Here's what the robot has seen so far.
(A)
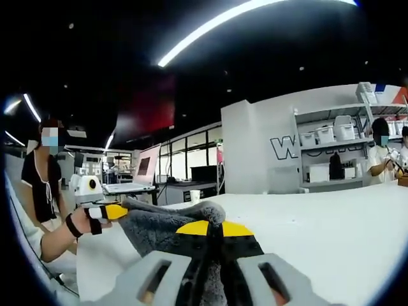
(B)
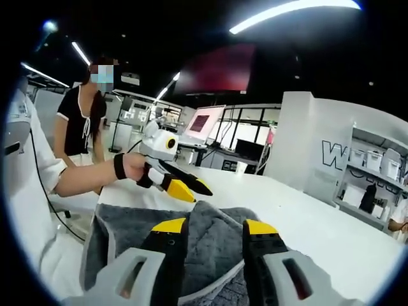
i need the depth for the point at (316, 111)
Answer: 2.1m
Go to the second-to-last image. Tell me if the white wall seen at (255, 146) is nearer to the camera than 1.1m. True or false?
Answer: false
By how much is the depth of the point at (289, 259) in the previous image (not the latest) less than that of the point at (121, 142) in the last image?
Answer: 3.0m
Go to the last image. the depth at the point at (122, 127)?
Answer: 3.0m
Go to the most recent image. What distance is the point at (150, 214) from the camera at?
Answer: 0.2m
